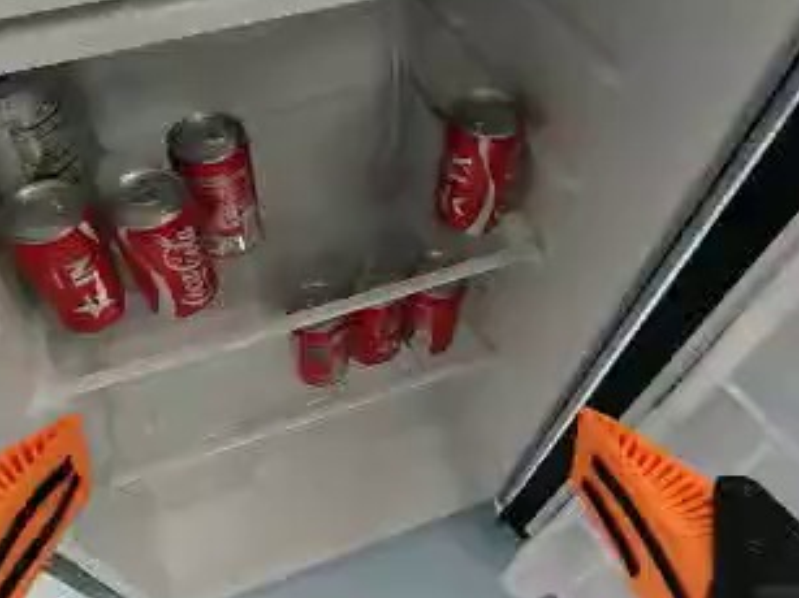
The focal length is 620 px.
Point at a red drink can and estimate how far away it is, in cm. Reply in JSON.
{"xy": [154, 217], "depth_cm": 38.8}
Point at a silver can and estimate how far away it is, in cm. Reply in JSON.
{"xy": [22, 118], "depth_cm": 38.4}
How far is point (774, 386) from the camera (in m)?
0.29
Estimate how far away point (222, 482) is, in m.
0.74
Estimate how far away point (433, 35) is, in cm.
55.9
